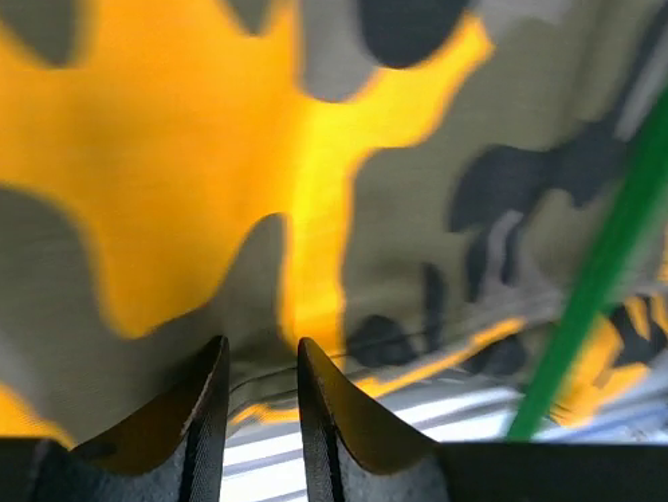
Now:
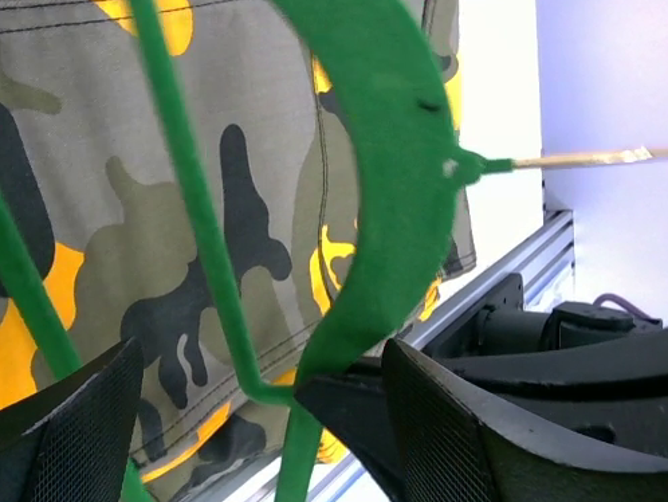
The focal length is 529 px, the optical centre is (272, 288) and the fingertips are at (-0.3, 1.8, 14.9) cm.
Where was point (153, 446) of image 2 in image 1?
[432, 334]
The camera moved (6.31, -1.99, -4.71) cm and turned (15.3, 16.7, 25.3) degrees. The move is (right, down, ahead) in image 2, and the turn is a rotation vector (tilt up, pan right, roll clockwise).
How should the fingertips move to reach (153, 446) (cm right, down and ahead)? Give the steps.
In image 1: (432, 334)
Lens distortion: small
With the camera's turn undone = (432, 334) rotated by (-15.3, -16.7, -25.3) degrees = (316, 433)
Shift in x = 316 − 153 = 163 px
Pixels from centre = 316 − 272 = 44 px
Depth = (focal length × move right − pixels from centre × move ahead) / shift = (529 × 6.31 − 44 × (-4.71)) / 163 = (3337.99 − (-207.24)) / 163 = 3545.23 / 163 = 21.7 cm
Right of the camera = (x − centre x) × depth / focal length = (153 − 272) × 21.7 / 529 = -4.9 cm
Down from the camera = (y − centre y) × depth / focal length = (446 − 288) × 21.7 / 529 = 6.5 cm
From the fingertips = (right, down, depth) − fingertips = (-4.9, 6.5, 21.7) − (-0.3, 1.8, 14.9) = (-4.6, 4.7, 6.8) cm
Between the fingers? no
